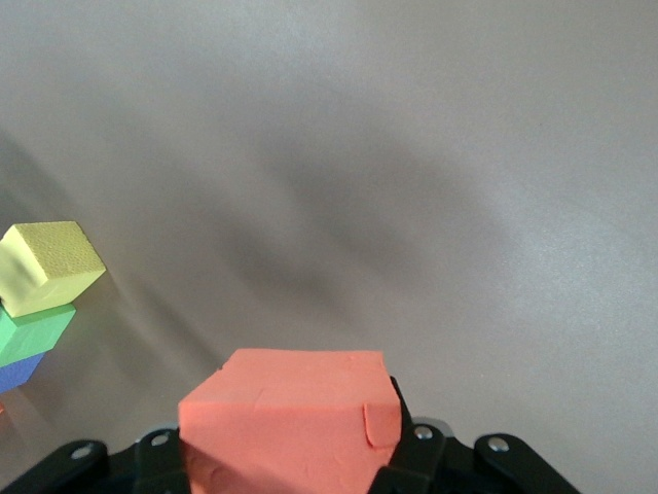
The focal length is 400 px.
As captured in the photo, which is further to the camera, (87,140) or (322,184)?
(87,140)

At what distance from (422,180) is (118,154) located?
27.9cm

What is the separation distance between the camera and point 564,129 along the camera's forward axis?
260 millimetres

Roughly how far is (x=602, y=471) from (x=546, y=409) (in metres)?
0.054

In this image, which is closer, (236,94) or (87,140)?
(236,94)

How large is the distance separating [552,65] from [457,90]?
0.061m

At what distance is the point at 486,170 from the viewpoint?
0.278 m

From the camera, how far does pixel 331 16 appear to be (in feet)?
0.984

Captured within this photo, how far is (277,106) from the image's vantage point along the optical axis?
31.9 centimetres

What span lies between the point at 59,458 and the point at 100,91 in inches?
14.38

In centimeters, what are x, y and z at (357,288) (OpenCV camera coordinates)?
(2.0, 3.2, 31.4)

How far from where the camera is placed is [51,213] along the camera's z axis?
401 mm

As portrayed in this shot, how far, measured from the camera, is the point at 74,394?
16.39 inches

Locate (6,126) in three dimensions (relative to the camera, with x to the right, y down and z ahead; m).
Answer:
(-0.337, -0.127, 0.409)

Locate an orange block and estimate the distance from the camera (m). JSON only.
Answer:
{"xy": [288, 422], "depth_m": 0.106}

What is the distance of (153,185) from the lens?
36.1 cm

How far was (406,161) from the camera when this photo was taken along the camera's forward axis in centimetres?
29.4

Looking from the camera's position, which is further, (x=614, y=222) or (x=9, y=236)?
(x=9, y=236)
